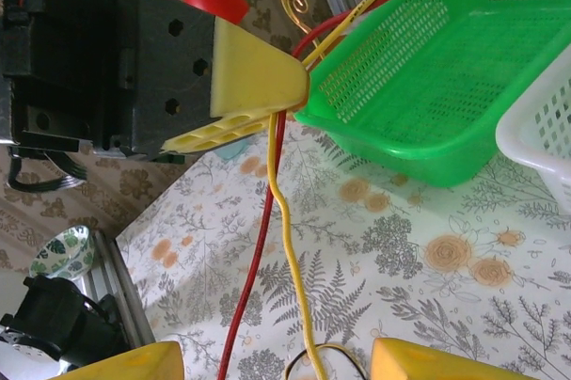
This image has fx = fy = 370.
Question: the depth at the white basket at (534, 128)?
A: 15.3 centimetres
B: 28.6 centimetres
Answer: B: 28.6 centimetres

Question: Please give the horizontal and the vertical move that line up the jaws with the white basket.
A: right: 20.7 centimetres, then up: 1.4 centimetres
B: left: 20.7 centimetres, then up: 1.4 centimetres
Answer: A: right: 20.7 centimetres, then up: 1.4 centimetres

